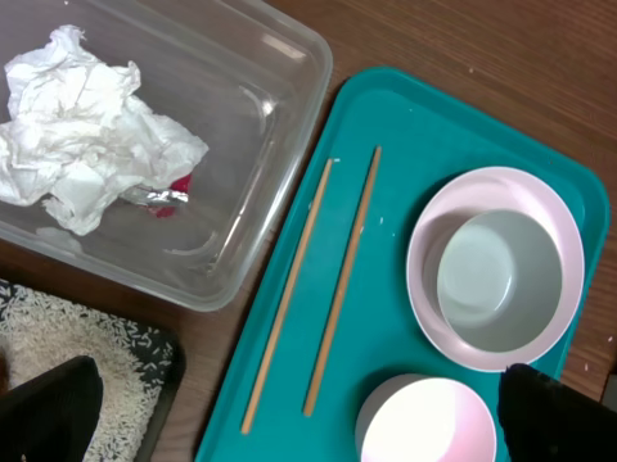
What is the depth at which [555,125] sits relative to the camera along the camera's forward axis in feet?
1.382

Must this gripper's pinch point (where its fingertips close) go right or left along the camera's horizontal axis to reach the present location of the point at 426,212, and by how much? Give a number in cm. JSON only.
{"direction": "right", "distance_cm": 10.6}

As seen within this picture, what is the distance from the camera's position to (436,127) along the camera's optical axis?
38.9cm

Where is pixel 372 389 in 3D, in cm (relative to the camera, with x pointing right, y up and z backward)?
(5.6, -14.0, -36.8)

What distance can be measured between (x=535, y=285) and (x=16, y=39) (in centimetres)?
47.3

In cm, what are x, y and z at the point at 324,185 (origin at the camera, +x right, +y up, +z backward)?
(1.4, 3.9, -35.9)

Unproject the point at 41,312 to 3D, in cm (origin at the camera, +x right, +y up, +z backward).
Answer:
(-19.8, -6.1, -30.5)

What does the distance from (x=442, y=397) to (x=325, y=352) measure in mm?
110

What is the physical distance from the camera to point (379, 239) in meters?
0.373

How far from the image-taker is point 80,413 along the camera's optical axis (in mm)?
86

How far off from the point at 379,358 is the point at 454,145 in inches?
8.21

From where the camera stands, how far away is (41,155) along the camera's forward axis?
25.7 cm

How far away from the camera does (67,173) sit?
0.260 meters

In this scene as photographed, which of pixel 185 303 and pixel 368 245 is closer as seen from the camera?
pixel 185 303

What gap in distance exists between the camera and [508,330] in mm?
381

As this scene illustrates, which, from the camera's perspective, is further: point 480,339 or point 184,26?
point 480,339

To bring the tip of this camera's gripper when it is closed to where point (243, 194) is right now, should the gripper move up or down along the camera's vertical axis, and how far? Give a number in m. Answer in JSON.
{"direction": "up", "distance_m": 0.064}

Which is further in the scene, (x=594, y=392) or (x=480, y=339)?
(x=594, y=392)

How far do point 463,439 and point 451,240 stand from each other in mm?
175

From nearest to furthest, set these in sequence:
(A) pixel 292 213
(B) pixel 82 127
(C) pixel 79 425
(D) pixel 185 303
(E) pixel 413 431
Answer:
(C) pixel 79 425
(B) pixel 82 127
(D) pixel 185 303
(A) pixel 292 213
(E) pixel 413 431

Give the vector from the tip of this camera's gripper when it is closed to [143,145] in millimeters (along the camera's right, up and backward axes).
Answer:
(-110, 92, -187)

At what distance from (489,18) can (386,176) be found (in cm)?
19.2

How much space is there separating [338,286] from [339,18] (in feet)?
0.778

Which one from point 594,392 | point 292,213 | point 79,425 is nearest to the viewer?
point 79,425

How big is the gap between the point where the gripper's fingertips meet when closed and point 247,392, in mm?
270

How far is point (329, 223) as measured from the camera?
36.1cm

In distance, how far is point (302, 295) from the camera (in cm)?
35.4
